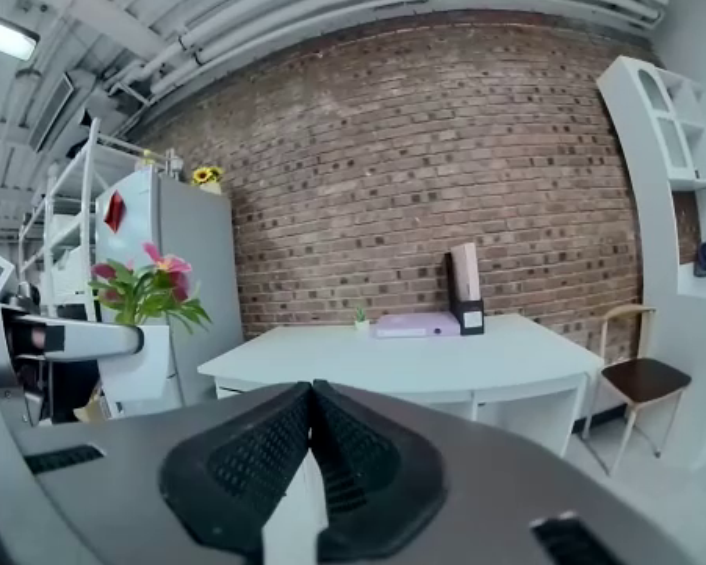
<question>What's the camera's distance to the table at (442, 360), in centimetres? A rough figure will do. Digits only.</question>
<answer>67</answer>
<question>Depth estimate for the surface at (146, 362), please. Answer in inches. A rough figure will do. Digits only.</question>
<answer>6</answer>
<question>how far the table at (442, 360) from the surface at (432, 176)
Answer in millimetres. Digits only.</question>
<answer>839</answer>
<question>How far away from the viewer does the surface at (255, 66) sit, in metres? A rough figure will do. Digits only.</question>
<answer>1.18</answer>
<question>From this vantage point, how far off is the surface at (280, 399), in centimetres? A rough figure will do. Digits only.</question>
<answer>9</answer>
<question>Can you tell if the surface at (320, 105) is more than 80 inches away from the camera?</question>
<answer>No.</answer>
